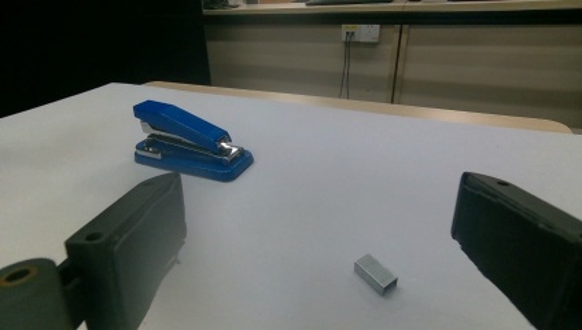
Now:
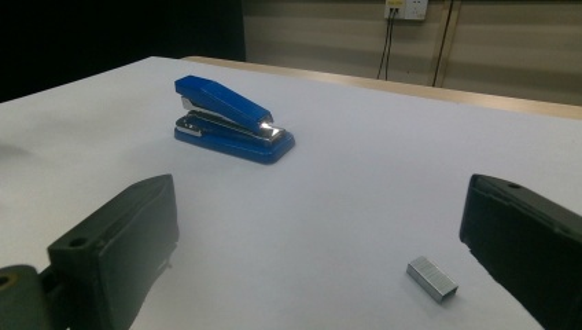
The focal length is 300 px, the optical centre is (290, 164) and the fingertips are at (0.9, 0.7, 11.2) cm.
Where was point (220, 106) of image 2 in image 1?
[179, 128]
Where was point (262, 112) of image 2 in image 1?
[220, 132]
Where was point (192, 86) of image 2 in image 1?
[151, 110]
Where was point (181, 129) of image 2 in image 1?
[141, 153]
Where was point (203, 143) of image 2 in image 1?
[164, 165]
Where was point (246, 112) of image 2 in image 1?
[204, 133]
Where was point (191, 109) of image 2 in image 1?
[151, 132]
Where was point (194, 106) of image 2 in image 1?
[153, 130]
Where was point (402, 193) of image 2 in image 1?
[353, 200]
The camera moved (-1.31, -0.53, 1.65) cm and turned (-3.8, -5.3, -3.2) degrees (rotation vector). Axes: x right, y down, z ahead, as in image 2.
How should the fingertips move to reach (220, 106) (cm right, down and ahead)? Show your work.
Match in image 1: (179, 128)
Lens distortion: small
Corrected for the turn = (179, 128) rotated by (3.8, 5.3, 3.2) degrees = (211, 104)
Shift in x = 211 - 220 = -9 px, too small to triangulate
Estimated depth ≈ 29.0 cm
Right of the camera = (x - centre x) · depth / focal length = (220 - 290) · 29.0 / 300 = -6.8 cm
Down from the camera = (y - centre y) · depth / focal length = (106 - 164) · 29.0 / 300 = -5.6 cm
Offset = (right, down, depth) - fingertips = (-6.8, -5.6, 29.0) - (0.9, 0.7, 11.2) = (-7.7, -6.3, 17.8) cm
Would closing now pinch that exact spot? no
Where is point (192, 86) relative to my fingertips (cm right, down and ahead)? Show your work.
Match in image 1: (151, 110)
Lens distortion: small
Corrected for the turn = (151, 110) rotated by (3.8, 5.3, 3.2) degrees = (185, 85)
Shift in x = 185 - 192 = -7 px, too small to triangulate
Estimated depth ≈ 29.9 cm
Right of the camera = (x - centre x) · depth / focal length = (192 - 290) · 29.9 / 300 = -9.8 cm
Down from the camera = (y - centre y) · depth / focal length = (86 - 164) · 29.9 / 300 = -7.8 cm
Offset = (right, down, depth) - fingertips = (-9.8, -7.8, 29.9) - (0.9, 0.7, 11.2) = (-10.7, -8.5, 18.7) cm
Would closing now pinch that exact spot? no
